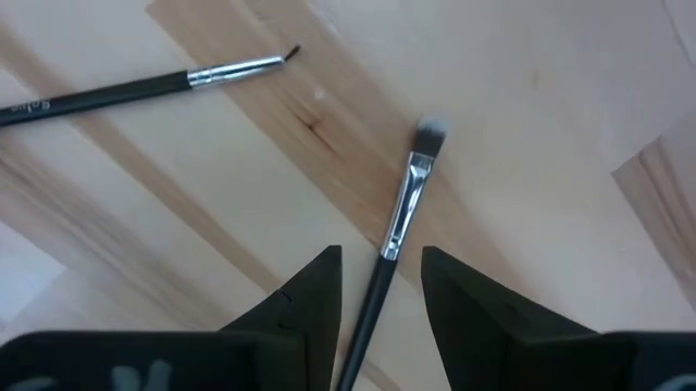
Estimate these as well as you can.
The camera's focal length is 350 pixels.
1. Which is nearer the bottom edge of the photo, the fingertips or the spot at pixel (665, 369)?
the spot at pixel (665, 369)
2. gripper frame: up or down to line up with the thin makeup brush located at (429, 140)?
up
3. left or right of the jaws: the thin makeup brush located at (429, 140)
right
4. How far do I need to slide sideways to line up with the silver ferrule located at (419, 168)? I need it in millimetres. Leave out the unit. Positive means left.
-14
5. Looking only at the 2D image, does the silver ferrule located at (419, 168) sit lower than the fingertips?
no
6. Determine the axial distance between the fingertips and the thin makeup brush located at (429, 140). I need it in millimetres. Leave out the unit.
24
